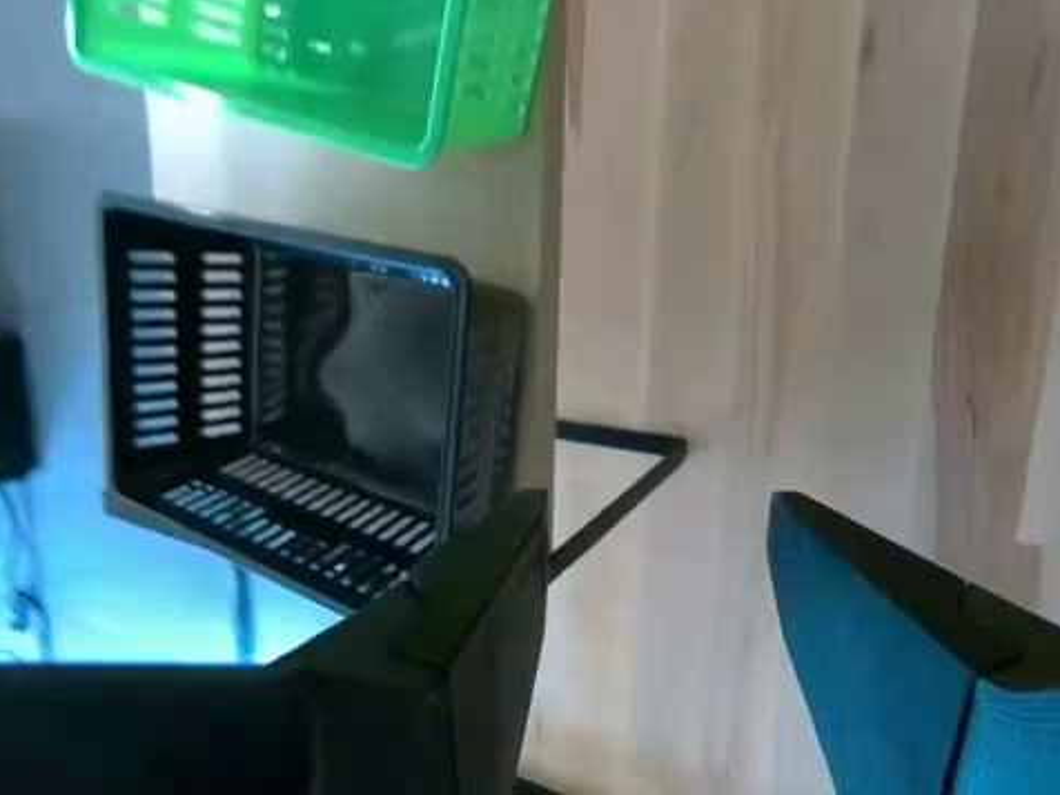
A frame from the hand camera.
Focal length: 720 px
Can I get the width of the black basket at column 317, row 350? 0.149 m
How do the green basket at column 390, row 72 and the black basket at column 317, row 350 compare, which is closer to the camera? the green basket
